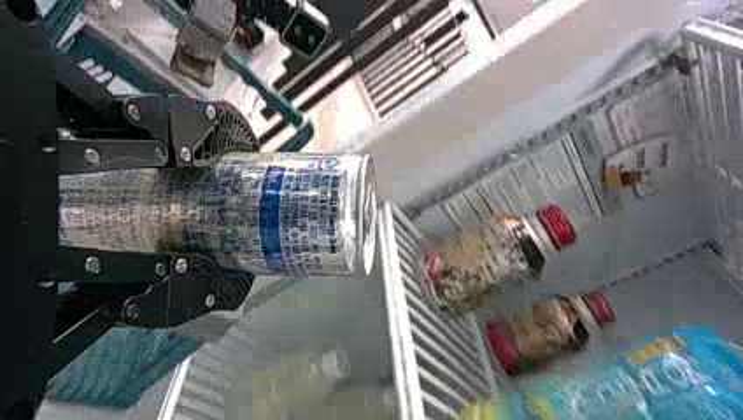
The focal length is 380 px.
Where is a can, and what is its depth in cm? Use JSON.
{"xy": [272, 212], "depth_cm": 15.0}
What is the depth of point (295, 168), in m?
0.159
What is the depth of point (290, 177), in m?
0.156
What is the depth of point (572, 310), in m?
0.391
